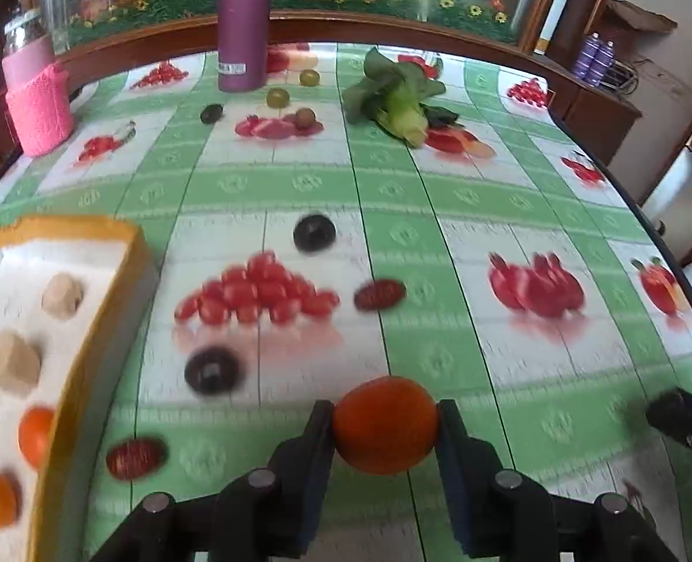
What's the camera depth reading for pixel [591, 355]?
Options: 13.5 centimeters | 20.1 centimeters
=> 20.1 centimeters
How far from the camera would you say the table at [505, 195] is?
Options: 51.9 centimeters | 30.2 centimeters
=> 30.2 centimeters
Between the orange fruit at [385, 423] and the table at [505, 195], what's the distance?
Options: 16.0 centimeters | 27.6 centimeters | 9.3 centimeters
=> 27.6 centimeters
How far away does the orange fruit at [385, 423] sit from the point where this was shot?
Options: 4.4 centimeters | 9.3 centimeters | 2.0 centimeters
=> 9.3 centimeters
